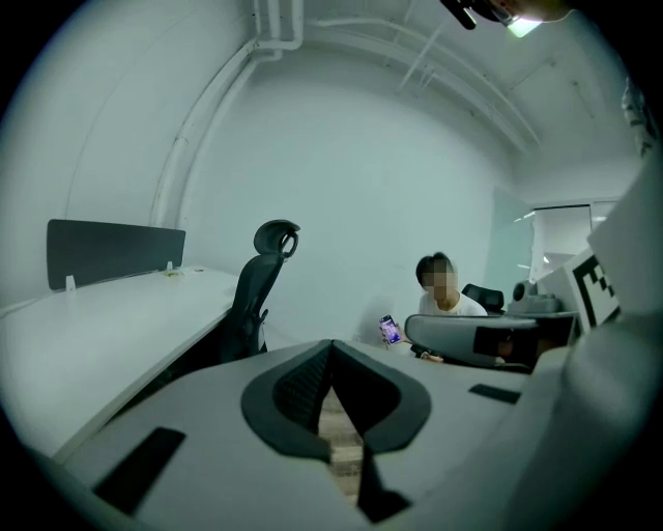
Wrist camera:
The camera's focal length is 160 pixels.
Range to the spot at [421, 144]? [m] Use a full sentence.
The spot at [421, 144] is at a depth of 1.187 m.

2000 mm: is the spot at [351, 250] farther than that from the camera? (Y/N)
N.

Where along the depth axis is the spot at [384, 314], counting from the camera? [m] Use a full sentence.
The estimated depth of the spot at [384, 314] from the camera is 1.321 m.

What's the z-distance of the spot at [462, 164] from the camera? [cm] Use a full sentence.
Along the camera's viewing axis, the spot at [462, 164] is 127.5 cm out.

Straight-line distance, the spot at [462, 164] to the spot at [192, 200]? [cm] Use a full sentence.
The spot at [462, 164] and the spot at [192, 200] sit about 257.9 cm from each other.

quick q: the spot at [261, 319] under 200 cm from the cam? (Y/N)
Y.

